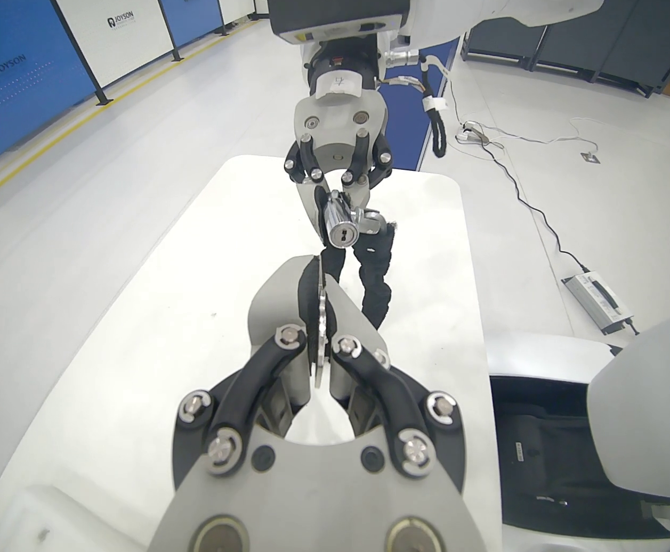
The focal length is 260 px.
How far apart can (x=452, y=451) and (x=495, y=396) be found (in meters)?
0.756

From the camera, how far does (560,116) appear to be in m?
2.291

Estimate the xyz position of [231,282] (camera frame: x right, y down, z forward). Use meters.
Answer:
(-0.181, 0.012, 0.436)

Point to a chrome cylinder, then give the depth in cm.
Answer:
(342, 233), 16.5 cm

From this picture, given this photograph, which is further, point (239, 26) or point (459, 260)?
point (239, 26)

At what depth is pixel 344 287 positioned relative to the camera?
0.434m

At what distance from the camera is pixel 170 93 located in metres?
2.586

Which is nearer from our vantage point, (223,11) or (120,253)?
(120,253)

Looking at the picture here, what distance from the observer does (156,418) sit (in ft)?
1.006

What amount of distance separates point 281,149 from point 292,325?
208.4cm

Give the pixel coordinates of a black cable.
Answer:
(377,280)

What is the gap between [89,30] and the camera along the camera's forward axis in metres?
2.067

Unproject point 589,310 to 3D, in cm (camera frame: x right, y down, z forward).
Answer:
(109.2, 14.7, 107.5)

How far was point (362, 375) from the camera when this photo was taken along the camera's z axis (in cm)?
8.0

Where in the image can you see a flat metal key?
[322, 327]

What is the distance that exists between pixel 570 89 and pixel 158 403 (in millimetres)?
4450

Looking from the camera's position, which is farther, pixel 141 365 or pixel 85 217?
pixel 85 217

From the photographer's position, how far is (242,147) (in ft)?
6.238

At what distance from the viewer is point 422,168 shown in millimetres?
1786

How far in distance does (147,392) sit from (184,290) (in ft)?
0.550
